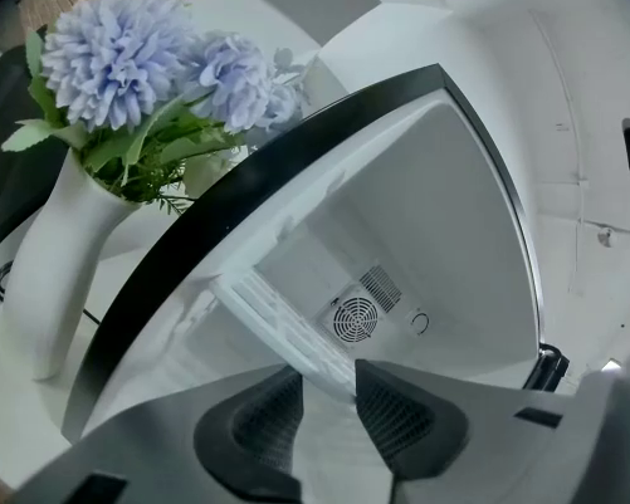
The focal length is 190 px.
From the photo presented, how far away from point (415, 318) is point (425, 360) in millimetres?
84

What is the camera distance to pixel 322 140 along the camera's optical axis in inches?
3.20

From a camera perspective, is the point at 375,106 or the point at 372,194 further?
the point at 372,194

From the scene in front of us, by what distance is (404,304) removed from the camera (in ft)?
1.047

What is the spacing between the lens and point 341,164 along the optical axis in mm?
88

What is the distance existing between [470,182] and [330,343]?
11.28 inches

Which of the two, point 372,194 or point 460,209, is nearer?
point 460,209

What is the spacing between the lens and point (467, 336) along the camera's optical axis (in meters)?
0.258

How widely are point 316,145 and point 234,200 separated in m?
0.043

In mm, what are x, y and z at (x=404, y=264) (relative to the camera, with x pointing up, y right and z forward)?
(-19, 149, 297)

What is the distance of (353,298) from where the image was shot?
29.7 centimetres

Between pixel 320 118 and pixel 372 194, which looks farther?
pixel 372 194

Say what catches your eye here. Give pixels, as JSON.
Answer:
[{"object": "shelf", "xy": [279, 316]}]

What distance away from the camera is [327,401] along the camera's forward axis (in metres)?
0.285

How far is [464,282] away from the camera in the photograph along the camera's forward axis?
204 mm

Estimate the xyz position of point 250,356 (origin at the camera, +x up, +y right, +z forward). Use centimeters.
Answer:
(-16.6, -10.5, 27.1)

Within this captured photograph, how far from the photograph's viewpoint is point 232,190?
0.074m

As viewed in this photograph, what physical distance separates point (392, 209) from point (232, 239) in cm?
20.9
